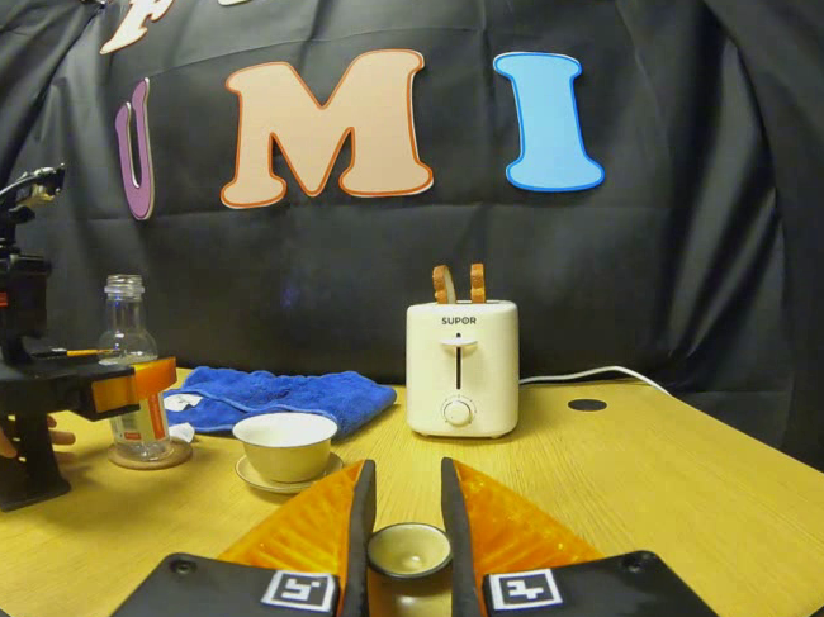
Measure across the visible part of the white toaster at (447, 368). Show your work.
True size ≈ 12.5 cm
Edge pixels: (406, 368), (517, 368)
Apparent size = 517 - 406 = 111 px
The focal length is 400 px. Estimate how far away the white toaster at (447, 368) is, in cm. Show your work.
Distance = focal length · true size / apparent size = 400 · 12.5 / 111 = 45.0 cm
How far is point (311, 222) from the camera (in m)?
0.665
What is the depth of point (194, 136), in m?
0.669
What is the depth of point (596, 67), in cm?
58.1
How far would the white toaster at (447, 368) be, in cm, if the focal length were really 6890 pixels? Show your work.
Distance = focal length · true size / apparent size = 6890 · 12.5 / 111 = 775.9 cm
